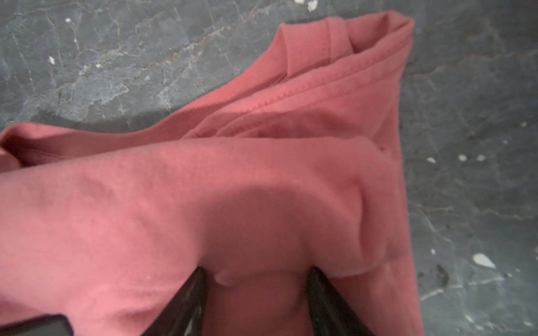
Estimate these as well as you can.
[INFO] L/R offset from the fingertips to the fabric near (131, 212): left by 6.0 cm
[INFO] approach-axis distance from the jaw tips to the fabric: 1.2 cm
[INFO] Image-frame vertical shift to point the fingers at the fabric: up
